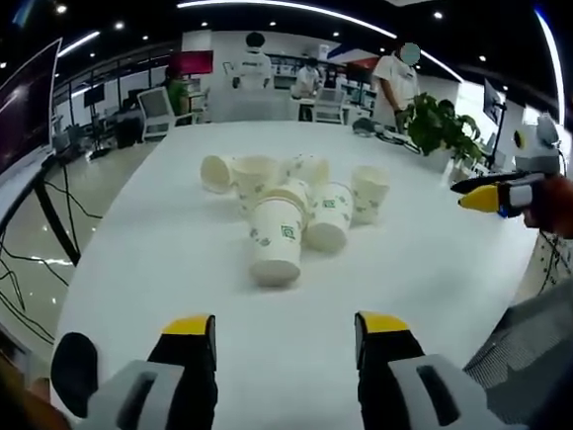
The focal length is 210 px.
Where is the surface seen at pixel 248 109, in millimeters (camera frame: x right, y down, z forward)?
(-204, -574, 1022)

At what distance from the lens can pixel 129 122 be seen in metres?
2.695

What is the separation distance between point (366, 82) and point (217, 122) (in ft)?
12.981

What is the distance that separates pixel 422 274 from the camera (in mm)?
256

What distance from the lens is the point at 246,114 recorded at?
1.030m

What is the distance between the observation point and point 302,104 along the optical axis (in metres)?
2.798

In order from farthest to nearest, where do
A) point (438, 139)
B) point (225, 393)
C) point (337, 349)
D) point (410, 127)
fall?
point (410, 127) → point (438, 139) → point (337, 349) → point (225, 393)

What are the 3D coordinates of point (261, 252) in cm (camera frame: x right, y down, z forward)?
(-2.6, 3.8, 20.9)

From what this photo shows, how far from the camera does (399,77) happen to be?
4.004 ft

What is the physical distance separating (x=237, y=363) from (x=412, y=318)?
203mm

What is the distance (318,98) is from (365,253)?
3.003 metres

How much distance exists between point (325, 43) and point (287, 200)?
597.5 cm

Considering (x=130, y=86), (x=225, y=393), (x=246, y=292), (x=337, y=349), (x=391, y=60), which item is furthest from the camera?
(x=130, y=86)

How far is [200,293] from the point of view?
21.4 centimetres

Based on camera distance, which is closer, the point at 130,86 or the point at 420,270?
the point at 420,270

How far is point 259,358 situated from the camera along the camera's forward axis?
0.161 metres

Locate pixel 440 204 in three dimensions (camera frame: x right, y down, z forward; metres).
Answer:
(0.414, -0.032, 0.453)

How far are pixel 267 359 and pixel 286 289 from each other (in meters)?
0.087

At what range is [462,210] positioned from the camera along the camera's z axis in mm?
447

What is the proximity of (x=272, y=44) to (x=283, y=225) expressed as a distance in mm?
5296

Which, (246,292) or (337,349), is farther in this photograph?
(246,292)

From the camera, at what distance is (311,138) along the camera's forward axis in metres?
0.795

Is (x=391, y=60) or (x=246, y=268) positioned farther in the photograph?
(x=391, y=60)
